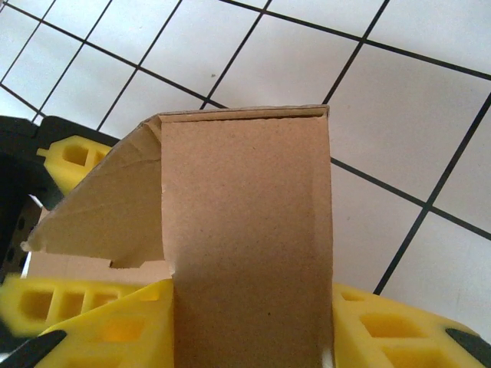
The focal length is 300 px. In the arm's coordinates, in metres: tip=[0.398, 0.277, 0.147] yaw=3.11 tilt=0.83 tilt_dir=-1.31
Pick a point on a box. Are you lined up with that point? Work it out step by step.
Box: at (213, 195)
Going straight down, the gripper lands at: (252, 298)
Error right in the image ≈ -0.005 m
Error up in the image ≈ 0.029 m
Image right, in the arm's axes = (cos(yaw), sin(yaw)) = (cos(3.11), sin(3.11)) = (-1.000, 0.032)
Image up, in the arm's axes = (-sin(yaw), cos(yaw)) = (-0.032, -1.000)
Move = error right × image right + error up × image up = -0.005 × (-1.000, 0.032) + 0.029 × (-0.032, -1.000) = (0.004, -0.029) m
Goal = tip + move = (0.398, 0.277) + (0.004, -0.029) = (0.402, 0.248) m
Distance to move = √(0.004² + (-0.029)²) = 0.029 m
Lined up (within 0.02 m)? 0.029 ≥ 0.02, so no
